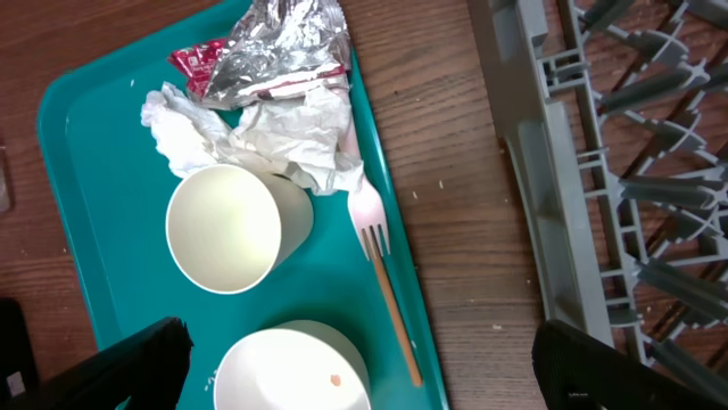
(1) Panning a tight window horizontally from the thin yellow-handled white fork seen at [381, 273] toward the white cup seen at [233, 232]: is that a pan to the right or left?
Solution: left
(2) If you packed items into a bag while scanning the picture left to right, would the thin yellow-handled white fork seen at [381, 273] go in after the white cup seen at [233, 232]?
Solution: yes
